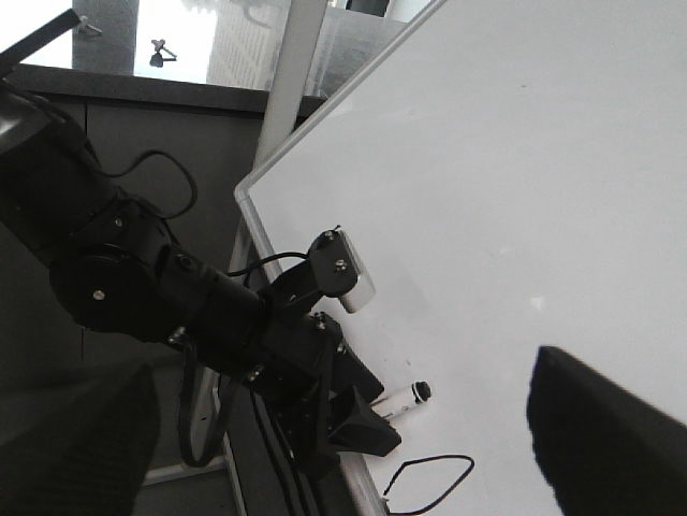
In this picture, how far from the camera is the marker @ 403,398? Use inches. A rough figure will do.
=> roughly 16 inches
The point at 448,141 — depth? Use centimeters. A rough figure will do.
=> roughly 50 centimeters
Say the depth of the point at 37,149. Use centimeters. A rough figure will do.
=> roughly 25 centimeters
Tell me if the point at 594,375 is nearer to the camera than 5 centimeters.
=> no
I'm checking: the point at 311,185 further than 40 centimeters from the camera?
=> yes
